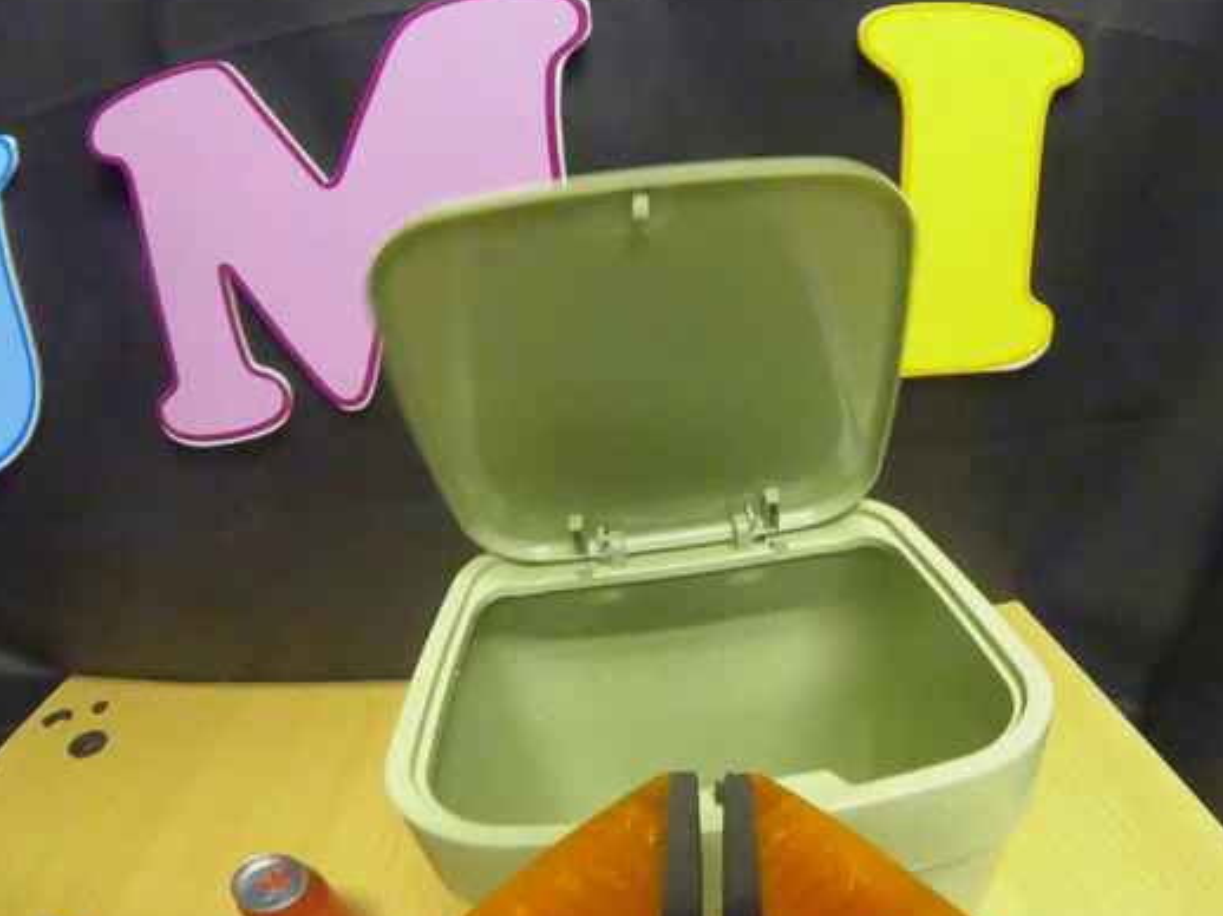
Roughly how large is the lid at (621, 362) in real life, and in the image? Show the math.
Actual span ≈ 20.2 cm
Opposite edges: (394, 390), (905, 329)
Span in the image = √((905 - 394)² + (390 - 329)²) = 515 px
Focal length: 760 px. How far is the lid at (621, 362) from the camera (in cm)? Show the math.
Depth = focal length · actual span / span in the image = 760 · 20.2 / 515 = 29.8 cm
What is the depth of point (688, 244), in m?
0.255
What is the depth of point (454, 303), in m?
0.257
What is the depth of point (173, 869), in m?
0.412
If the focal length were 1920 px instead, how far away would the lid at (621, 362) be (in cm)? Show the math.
Depth = focal length · actual span / span in the image = 1920 · 20.2 / 515 = 75.3 cm
